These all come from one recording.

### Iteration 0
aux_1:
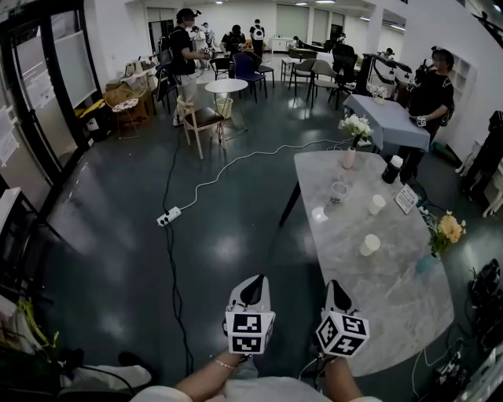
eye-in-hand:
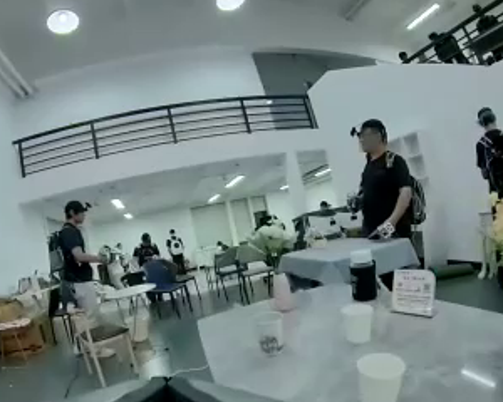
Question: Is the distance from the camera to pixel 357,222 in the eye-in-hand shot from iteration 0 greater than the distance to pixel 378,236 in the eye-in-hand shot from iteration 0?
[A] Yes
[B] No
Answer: [A] Yes

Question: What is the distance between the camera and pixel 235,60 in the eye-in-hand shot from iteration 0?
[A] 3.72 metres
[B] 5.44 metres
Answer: [B] 5.44 metres


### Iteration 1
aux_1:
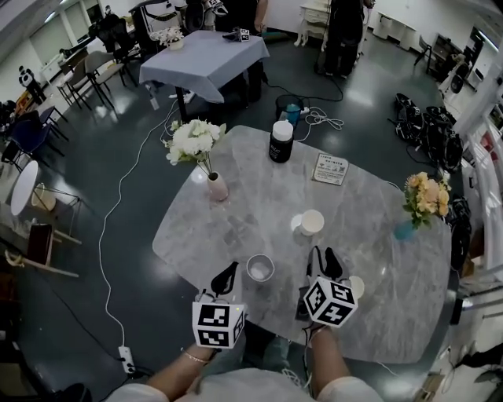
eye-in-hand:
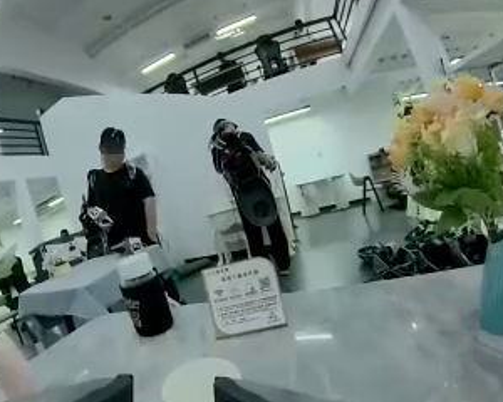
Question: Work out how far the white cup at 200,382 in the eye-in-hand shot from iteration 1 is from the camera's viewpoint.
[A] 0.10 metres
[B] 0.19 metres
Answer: [B] 0.19 metres

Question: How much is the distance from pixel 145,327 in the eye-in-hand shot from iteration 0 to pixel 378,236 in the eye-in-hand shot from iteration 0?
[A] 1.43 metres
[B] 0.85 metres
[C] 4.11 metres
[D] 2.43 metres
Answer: [D] 2.43 metres

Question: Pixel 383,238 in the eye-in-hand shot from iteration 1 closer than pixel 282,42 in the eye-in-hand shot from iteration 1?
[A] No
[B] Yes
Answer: [B] Yes

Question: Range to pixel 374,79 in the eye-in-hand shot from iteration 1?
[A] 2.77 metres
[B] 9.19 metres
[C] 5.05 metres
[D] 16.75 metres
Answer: [C] 5.05 metres

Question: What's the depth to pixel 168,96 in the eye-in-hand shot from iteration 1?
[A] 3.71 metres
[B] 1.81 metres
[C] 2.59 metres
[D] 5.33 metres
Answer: [A] 3.71 metres

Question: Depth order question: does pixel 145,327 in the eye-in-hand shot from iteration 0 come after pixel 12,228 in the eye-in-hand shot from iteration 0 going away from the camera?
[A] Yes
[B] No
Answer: [B] No

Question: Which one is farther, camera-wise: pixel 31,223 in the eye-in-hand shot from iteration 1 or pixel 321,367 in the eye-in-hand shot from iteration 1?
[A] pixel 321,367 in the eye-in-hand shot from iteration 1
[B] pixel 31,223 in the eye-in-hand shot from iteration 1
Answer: [B] pixel 31,223 in the eye-in-hand shot from iteration 1

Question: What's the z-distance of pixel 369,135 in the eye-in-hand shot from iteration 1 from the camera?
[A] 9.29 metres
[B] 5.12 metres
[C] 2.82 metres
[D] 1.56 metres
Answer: [B] 5.12 metres

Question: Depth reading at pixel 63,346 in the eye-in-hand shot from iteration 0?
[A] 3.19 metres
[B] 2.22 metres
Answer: [B] 2.22 metres

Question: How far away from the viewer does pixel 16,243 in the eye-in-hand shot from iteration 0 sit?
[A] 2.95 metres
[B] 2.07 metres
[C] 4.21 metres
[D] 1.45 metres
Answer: [A] 2.95 metres

